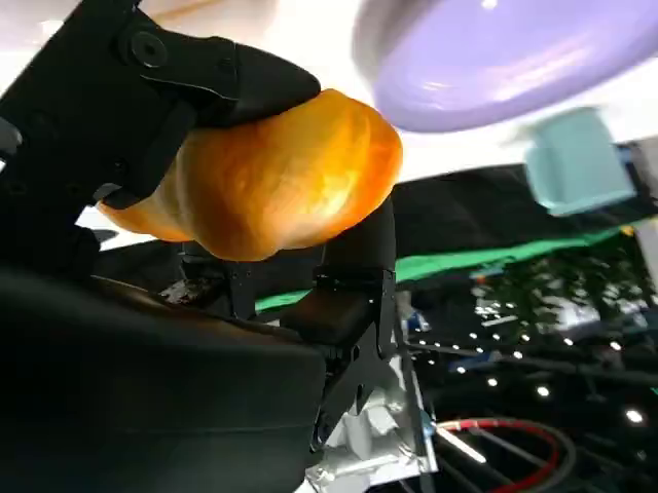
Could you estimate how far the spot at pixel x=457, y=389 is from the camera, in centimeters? approx. 518.5cm
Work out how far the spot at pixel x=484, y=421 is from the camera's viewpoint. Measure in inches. approx. 193.8in
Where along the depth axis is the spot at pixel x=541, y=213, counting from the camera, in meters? approx. 0.945m
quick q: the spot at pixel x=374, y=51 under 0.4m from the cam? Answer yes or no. yes
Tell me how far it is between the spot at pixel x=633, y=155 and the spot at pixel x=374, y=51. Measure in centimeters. approx. 111.2cm
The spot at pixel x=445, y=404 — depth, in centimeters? approx. 523.0cm
